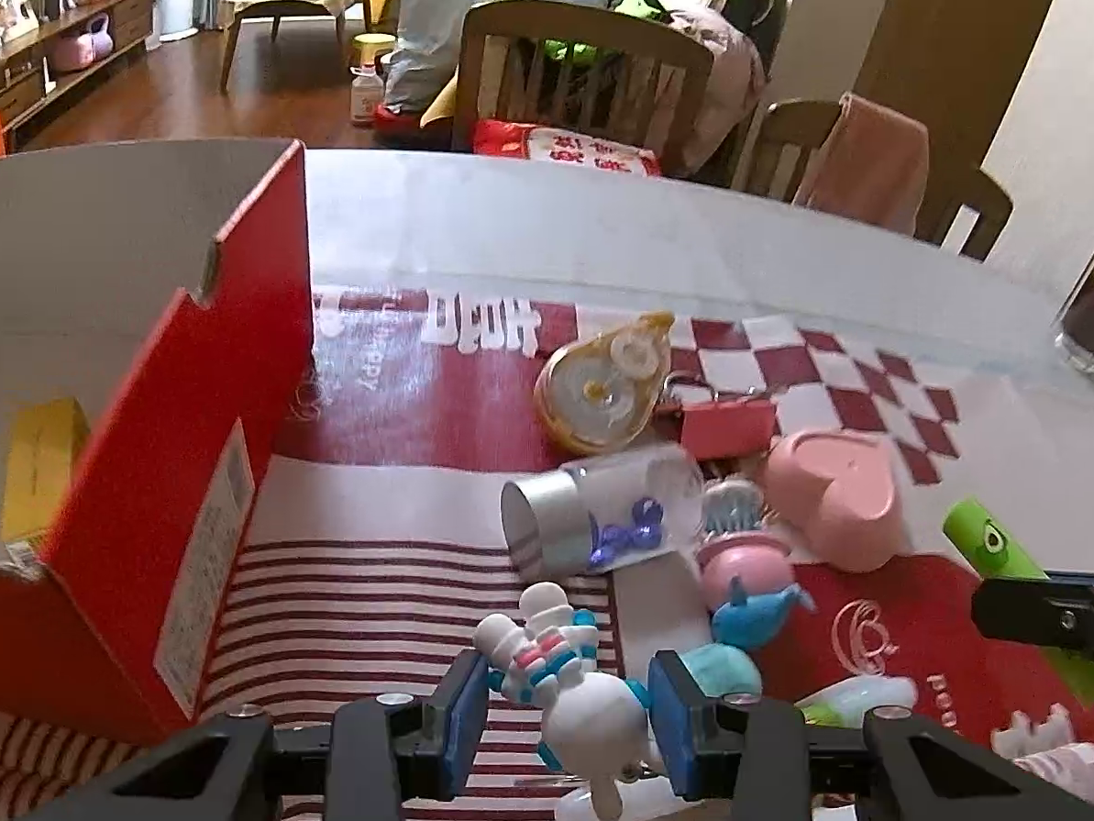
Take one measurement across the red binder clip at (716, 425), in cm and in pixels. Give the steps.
Actual span ≈ 3.2 cm
Edge pixels: (709, 461), (724, 392)
Span in the image = √((724 - 709)² + (461 - 392)²) = 71 px
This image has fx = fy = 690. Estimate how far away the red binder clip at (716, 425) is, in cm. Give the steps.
Distance from the camera = focal length · actual span / span in the image = 690 · 3.2 / 71 = 31.1 cm
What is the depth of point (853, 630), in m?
0.254
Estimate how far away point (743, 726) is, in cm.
10.1
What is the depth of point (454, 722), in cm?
11.0
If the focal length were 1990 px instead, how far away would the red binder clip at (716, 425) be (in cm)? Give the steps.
Distance from the camera = focal length · actual span / span in the image = 1990 · 3.2 / 71 = 89.7 cm
